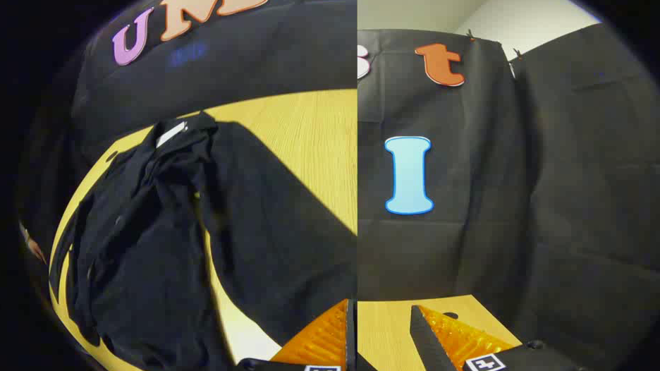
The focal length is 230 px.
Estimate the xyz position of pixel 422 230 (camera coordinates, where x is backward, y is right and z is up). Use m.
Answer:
(-0.700, 0.299, -0.158)

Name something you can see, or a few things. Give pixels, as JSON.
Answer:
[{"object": "black garment", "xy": [146, 245]}]

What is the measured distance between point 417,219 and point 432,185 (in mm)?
137

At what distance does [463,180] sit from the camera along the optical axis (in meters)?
0.689

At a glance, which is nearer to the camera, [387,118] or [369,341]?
[369,341]

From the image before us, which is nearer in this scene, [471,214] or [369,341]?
[369,341]

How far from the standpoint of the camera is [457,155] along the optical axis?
0.706m

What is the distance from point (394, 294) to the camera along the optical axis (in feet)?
2.214

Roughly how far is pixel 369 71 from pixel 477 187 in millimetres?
637

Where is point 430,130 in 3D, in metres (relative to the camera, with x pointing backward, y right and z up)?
(-0.746, 0.342, 0.230)

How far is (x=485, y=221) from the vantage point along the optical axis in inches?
25.84

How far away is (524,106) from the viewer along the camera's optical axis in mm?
656

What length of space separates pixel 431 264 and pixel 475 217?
0.237 metres

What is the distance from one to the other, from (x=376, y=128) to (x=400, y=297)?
2.185ft

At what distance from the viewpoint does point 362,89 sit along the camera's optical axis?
0.817 metres

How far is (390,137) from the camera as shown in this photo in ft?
2.537

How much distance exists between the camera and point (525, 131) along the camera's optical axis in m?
0.654
